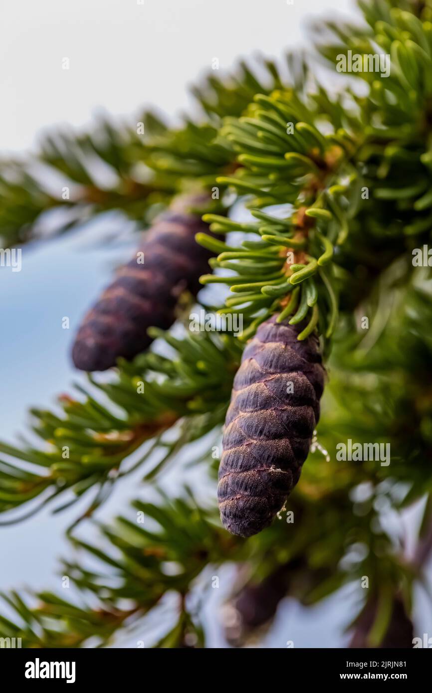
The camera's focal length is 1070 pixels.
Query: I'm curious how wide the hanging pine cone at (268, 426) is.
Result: about 1.8 cm
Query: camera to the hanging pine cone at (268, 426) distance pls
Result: about 22.3 cm
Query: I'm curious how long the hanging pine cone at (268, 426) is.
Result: about 4.5 cm
